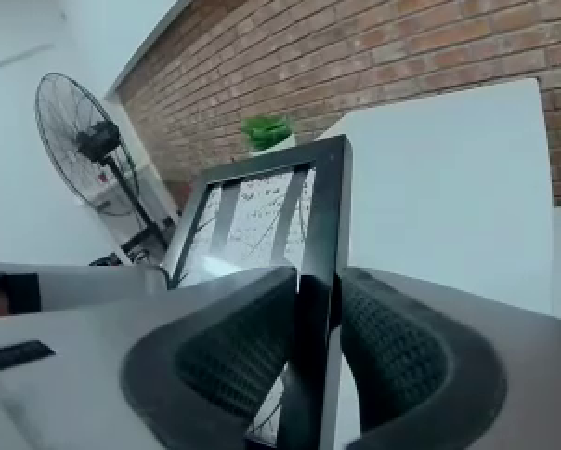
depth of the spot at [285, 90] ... 103.9 centimetres
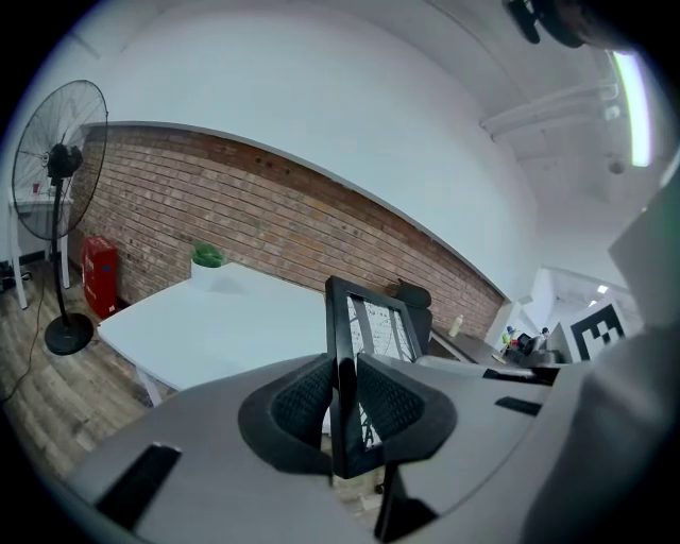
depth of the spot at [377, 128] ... 75.7 centimetres
